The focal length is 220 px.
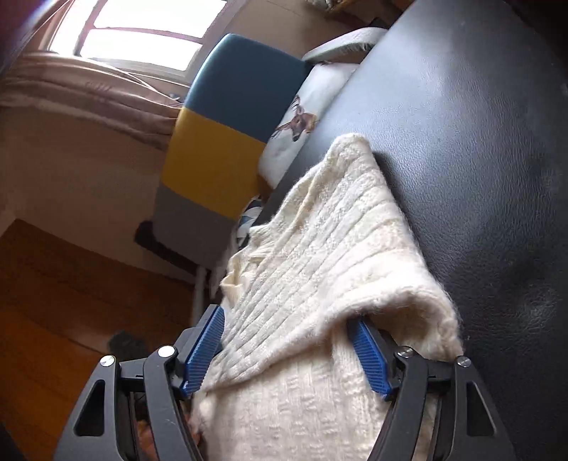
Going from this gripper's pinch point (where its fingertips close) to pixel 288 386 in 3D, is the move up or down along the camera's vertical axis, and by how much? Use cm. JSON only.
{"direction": "down", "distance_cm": 6.3}

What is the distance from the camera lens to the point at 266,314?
19.5 cm

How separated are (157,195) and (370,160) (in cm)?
107.2

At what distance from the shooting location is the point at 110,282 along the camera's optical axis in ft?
4.111

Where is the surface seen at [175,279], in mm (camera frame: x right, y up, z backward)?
(-864, -259, -1610)

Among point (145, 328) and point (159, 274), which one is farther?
point (159, 274)

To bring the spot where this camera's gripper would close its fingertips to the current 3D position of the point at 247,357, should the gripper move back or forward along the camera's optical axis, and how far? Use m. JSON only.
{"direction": "forward", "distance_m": 0.062}

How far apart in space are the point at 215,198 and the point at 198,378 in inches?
36.46

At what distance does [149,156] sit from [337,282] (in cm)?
126.2

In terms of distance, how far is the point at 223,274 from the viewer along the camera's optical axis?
834 millimetres

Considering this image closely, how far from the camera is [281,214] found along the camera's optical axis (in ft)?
0.806

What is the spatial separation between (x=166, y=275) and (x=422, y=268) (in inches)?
70.94

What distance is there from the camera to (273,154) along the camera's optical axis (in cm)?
65.1

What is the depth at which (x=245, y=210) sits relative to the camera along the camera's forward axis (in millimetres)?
876

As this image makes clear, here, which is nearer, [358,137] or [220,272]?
[358,137]

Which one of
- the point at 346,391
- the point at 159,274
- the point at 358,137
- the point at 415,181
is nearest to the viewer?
the point at 346,391

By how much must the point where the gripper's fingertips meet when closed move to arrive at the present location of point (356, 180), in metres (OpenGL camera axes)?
(0.051, 0.084, -0.013)

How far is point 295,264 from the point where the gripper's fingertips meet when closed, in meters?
0.062

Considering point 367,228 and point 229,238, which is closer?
point 367,228

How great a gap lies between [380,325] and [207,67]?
0.963 meters

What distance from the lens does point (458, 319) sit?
0.069 metres

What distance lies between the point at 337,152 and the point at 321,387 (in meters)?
0.167

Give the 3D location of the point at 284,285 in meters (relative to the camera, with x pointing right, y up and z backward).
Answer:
(0.003, -0.033, -0.188)

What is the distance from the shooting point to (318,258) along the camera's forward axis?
157 mm

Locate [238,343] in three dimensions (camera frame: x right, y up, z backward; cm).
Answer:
(-4.8, -10.7, -22.2)

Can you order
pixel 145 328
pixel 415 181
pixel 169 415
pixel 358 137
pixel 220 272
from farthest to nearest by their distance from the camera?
1. pixel 145 328
2. pixel 220 272
3. pixel 358 137
4. pixel 415 181
5. pixel 169 415

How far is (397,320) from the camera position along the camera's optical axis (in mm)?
90
